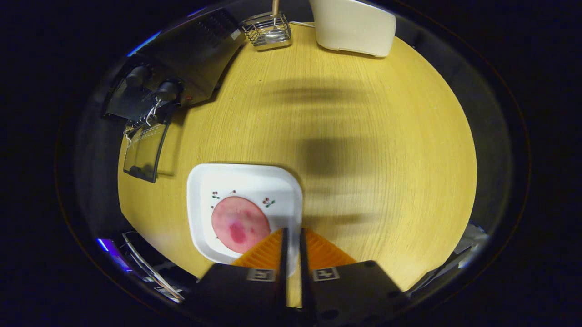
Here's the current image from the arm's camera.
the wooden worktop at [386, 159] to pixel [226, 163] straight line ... 18.9 cm
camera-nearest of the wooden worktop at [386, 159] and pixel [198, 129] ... the wooden worktop at [386, 159]
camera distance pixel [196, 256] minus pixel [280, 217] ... 3.7 cm
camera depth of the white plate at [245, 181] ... 16.6 cm
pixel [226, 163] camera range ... 17.9 cm
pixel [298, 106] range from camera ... 16.1 cm
